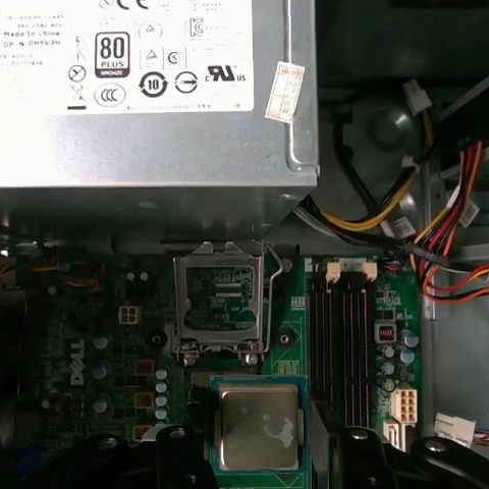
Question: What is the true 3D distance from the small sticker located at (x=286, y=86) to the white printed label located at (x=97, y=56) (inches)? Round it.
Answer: Around 2 inches, point to point.

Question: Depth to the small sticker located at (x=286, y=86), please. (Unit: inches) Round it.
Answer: It's about 4 inches away.

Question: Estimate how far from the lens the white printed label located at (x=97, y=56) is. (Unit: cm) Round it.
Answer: Its depth is about 10 centimeters.

